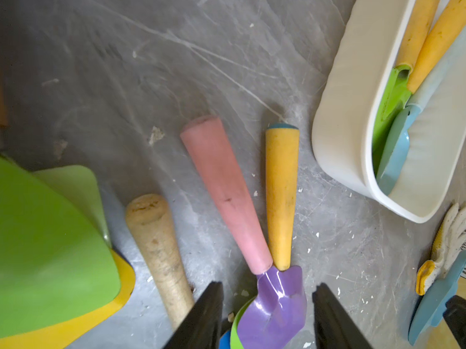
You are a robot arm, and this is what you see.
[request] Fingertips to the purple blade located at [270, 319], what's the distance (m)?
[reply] About 0.079 m.
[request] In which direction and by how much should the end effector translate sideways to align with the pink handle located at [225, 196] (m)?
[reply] For the pink handle located at [225, 196]: 0.022 m left.
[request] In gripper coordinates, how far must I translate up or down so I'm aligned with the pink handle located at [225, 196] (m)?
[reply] The TCP, moving up or down in the gripper's frame to center on the pink handle located at [225, 196], needs to go 0.022 m up.
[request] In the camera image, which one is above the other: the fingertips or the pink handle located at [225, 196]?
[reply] In the camera image, the pink handle located at [225, 196] is above the fingertips.
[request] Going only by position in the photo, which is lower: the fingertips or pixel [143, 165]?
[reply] In the photo, the fingertips appear lower than pixel [143, 165].
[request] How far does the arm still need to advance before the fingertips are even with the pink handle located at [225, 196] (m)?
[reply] The pink handle located at [225, 196] is 0.044 m ahead.
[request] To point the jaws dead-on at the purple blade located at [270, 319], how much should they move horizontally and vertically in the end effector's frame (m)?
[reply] The alignment correction needed for the purple blade located at [270, 319] in the gripper frame is 0.006 m right and 0.072 m down.
